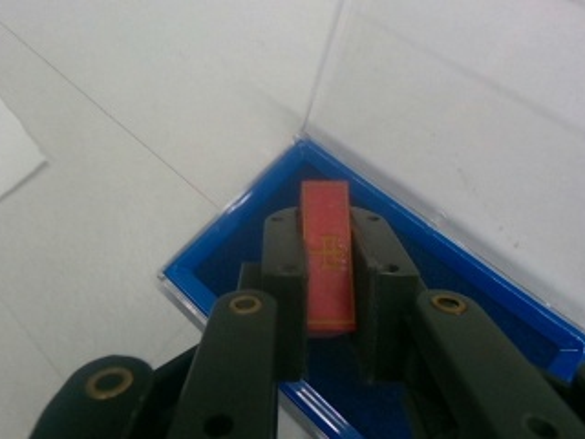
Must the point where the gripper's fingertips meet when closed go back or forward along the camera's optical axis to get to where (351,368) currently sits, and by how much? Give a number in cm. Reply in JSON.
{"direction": "forward", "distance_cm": 2.4}

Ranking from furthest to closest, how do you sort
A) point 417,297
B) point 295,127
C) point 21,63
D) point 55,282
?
point 21,63, point 295,127, point 55,282, point 417,297

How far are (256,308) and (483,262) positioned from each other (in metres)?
0.108

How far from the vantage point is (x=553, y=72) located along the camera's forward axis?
0.673 ft

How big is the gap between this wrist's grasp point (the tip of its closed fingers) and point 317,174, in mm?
62

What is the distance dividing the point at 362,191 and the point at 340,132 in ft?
0.148

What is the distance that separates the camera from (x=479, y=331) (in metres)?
0.064

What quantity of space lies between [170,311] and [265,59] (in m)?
0.141

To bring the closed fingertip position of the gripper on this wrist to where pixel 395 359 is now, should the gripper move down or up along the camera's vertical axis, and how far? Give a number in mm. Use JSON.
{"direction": "down", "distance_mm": 21}

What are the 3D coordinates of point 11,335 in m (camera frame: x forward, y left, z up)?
(0.160, 0.115, -0.048)

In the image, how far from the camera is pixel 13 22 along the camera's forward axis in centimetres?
23.9

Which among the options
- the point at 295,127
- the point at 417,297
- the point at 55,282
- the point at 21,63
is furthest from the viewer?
the point at 21,63

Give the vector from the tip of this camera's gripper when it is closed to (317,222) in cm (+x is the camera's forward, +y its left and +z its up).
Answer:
(-1.8, 0.1, 0.6)

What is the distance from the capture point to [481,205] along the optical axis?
0.176 m

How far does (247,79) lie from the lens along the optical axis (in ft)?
0.695

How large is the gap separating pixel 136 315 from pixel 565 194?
0.633 ft

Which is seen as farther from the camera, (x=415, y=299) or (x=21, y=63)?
(x=21, y=63)

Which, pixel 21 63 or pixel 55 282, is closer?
pixel 55 282

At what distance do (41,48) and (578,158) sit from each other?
0.957ft

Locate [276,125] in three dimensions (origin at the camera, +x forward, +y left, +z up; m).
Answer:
(0.199, 0.008, 0.047)

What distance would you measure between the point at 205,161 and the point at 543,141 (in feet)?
0.528

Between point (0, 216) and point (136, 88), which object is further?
point (136, 88)

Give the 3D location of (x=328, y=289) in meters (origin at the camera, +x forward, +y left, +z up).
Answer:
(0.088, -0.008, -0.016)

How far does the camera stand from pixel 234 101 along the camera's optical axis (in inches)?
8.10

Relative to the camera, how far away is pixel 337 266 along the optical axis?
0.090m

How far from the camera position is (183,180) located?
0.615 ft

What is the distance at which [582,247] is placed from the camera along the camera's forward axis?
0.547ft
